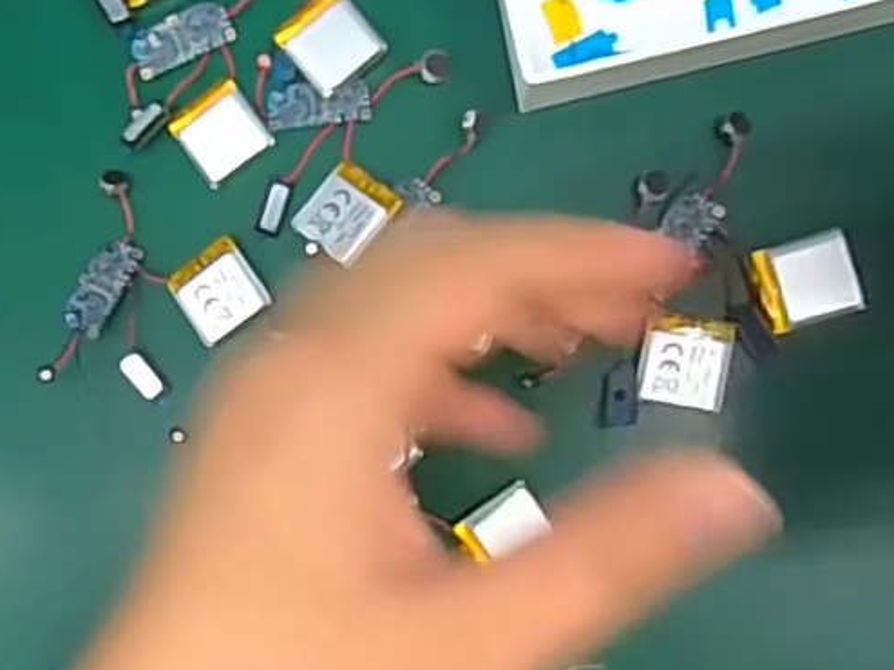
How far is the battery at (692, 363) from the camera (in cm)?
25.5
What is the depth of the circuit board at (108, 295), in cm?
27.8
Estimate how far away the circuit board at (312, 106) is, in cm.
27.0
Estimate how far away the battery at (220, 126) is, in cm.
27.3
